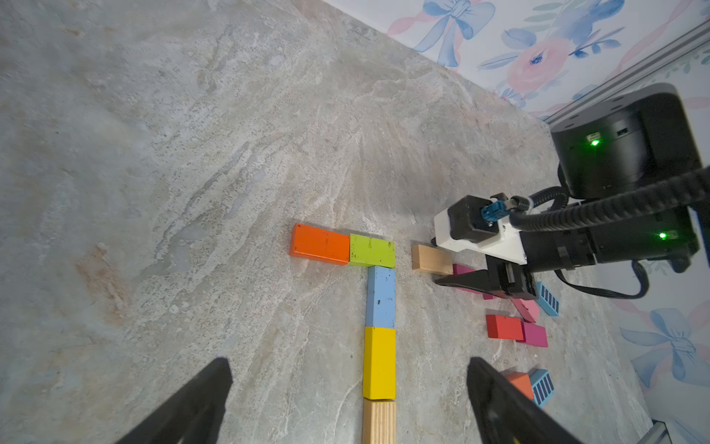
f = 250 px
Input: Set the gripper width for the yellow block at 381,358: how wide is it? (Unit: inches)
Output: Maybe 1.3 in.
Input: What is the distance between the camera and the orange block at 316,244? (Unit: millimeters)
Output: I'd estimate 248 mm.
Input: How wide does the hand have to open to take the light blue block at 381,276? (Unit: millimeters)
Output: Around 30 mm across.
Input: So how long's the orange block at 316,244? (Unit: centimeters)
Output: Roughly 6.1 cm at its longest.
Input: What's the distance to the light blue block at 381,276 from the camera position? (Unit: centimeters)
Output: I'd say 27.4 cm.
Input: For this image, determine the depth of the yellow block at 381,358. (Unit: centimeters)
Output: Somewhere near 24.7 cm.
